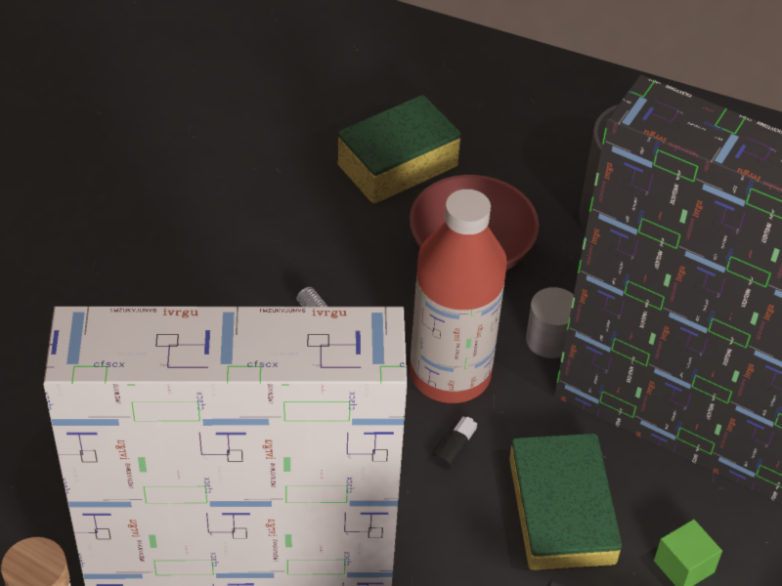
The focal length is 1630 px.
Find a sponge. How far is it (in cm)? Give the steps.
Pixel: (564, 502)
Opposite edges: (553, 435), (577, 566)
Apparent span = sqrt((577 - 553)**2 + (566 - 435)**2) = 133 px
Actual span ~ 9.8 cm
Depth = focal length * actual span / apparent span = 1630 * 9.8 / 133 = 120.1 cm
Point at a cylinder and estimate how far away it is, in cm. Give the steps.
Pixel: (548, 321)
Opposite edges: (541, 355), (554, 287)
Apparent span = sqrt((554 - 541)**2 + (355 - 287)**2) = 69 px
Actual span ~ 5.3 cm
Depth = focal length * actual span / apparent span = 1630 * 5.3 / 69 = 125.2 cm
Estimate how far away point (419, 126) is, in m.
1.350
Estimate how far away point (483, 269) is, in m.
1.116
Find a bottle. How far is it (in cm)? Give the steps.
Pixel: (457, 302)
Opposite edges: (416, 290), (500, 301)
Apparent span = sqrt((500 - 416)**2 + (301 - 290)**2) = 85 px
Actual span ~ 6.0 cm
Depth = focal length * actual span / apparent span = 1630 * 6.0 / 85 = 115.1 cm
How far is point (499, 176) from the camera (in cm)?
137.2
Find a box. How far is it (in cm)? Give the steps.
Pixel: (230, 442)
Opposite edges: (57, 446), (401, 446)
Apparent span = 401 - 57 = 344 px
Actual span ~ 19.2 cm
Depth = focal length * actual span / apparent span = 1630 * 19.2 / 344 = 91.0 cm
